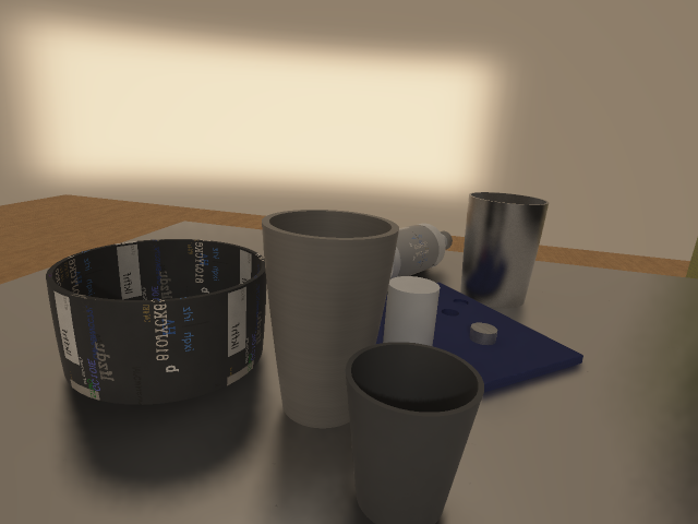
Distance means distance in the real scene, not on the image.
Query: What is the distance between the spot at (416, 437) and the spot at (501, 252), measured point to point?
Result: 0.36 meters.
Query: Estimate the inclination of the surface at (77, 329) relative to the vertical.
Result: 2°.
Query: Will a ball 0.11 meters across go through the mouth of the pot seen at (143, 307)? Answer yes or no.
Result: Yes.
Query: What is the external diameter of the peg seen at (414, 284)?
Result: 0.04 meters.
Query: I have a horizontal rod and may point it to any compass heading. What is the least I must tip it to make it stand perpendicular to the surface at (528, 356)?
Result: 90°.
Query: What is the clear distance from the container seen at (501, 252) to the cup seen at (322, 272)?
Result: 0.24 meters.
